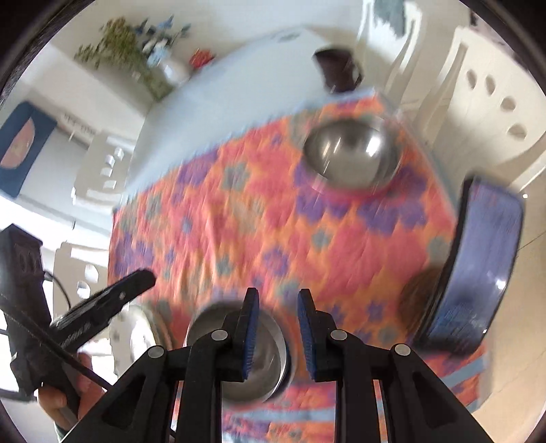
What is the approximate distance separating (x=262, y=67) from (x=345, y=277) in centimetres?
61.7

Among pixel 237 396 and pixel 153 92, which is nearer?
pixel 237 396

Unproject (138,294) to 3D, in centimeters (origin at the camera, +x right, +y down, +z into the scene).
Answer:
(-11.7, 4.4, 15.0)

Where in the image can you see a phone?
(485, 266)

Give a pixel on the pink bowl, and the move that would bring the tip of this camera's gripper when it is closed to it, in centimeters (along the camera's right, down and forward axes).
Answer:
(351, 153), offset (9.9, -15.2, 11.5)

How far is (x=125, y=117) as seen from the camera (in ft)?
2.076

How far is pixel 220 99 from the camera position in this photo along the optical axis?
47.5 centimetres

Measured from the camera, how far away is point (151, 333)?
26.8cm

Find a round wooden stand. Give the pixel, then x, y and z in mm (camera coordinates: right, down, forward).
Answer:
(420, 293), at (166, 59, 195)

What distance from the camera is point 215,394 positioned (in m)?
0.051

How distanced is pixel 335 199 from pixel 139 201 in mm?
474

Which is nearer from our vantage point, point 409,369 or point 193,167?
point 409,369

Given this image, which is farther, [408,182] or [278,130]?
[278,130]

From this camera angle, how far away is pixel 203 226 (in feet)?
1.125

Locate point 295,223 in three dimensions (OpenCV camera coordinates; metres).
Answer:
(0.028, -0.026, 0.283)

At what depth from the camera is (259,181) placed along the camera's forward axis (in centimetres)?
32.4

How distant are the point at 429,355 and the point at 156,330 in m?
0.387

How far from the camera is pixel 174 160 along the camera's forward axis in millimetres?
454

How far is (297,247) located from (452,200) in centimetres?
22.9

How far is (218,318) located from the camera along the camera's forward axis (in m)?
0.213
